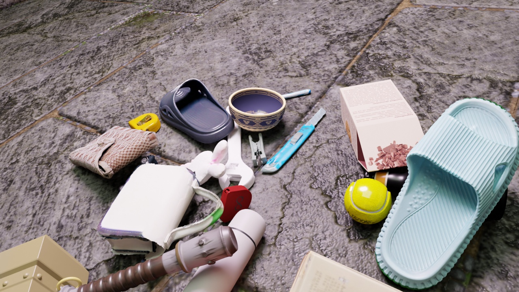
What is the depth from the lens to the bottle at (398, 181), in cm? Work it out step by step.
Opposite edges: (368, 176), (506, 204)
True span across the view ~ 20.3 cm
Span in pixels = sqrt((506 - 368)**2 + (204 - 176)**2) = 141 px
Focal length ~ 370 px
Distance from the camera = focal length * true span / span in pixels = 370 * 20.3 / 141 = 53.3 cm
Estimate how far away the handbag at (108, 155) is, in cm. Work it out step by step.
Opposite edges: (69, 158), (158, 142)
True span across the view ~ 18.0 cm
Span in pixels = sqrt((158 - 69)**2 + (158 - 142)**2) = 90 px
Distance from the camera = focal length * true span / span in pixels = 370 * 18.0 / 90 = 74.0 cm
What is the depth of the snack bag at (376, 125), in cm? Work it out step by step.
Opposite edges: (368, 83), (397, 166)
True span across the view ~ 15.0 cm
Span in pixels = sqrt((397 - 368)**2 + (166 - 83)**2) = 88 px
Distance from the camera = focal length * true span / span in pixels = 370 * 15.0 / 88 = 63.1 cm
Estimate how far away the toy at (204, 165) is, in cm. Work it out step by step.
Opposite edges: (180, 166), (224, 139)
True span across the view ~ 9.2 cm
Span in pixels = sqrt((224 - 180)**2 + (166 - 139)**2) = 52 px
Distance from the camera = focal length * true span / span in pixels = 370 * 9.2 / 52 = 65.5 cm
